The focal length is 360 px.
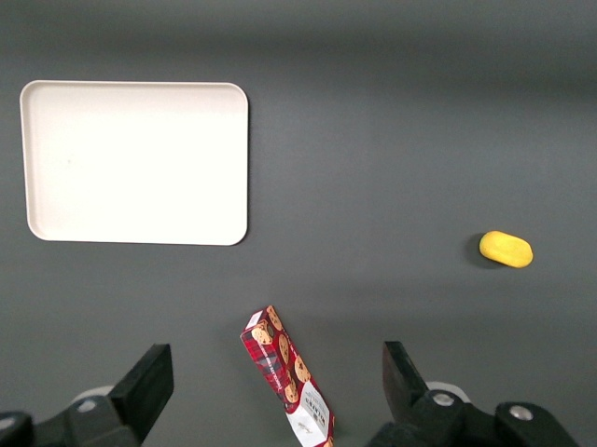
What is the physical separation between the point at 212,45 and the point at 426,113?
0.353m

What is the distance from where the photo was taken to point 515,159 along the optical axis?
572mm

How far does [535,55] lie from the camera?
0.557 m

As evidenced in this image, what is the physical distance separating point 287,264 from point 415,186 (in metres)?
0.241

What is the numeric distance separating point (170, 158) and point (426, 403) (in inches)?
21.90

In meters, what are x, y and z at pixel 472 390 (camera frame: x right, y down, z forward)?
(0.291, 0.276, 0.610)

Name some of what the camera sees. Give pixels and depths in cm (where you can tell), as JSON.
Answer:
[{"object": "red cookie box", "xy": [284, 373]}, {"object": "tray", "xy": [135, 163], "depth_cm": 57.6}]

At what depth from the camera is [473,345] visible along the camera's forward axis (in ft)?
1.980

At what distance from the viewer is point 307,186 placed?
0.578 m

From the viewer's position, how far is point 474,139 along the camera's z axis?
569mm

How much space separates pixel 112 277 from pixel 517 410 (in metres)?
0.622

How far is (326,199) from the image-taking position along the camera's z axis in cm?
57.9

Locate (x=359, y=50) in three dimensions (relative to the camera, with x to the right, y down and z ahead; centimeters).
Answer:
(9.1, -27.6, 55.8)

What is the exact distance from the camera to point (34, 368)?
0.614 meters

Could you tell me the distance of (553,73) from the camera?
1.834ft
